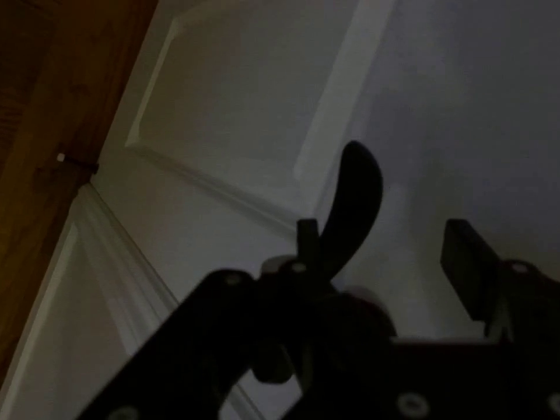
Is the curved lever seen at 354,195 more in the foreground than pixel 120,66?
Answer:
yes
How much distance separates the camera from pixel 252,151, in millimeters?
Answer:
Looks like 396 mm.
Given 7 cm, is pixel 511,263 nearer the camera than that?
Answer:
no
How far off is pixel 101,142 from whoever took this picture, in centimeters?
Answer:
103.8 cm, roughly.
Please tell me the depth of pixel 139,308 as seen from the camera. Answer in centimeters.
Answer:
About 47.1 cm from the camera.
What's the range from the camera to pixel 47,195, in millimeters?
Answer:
It's 1007 mm away.
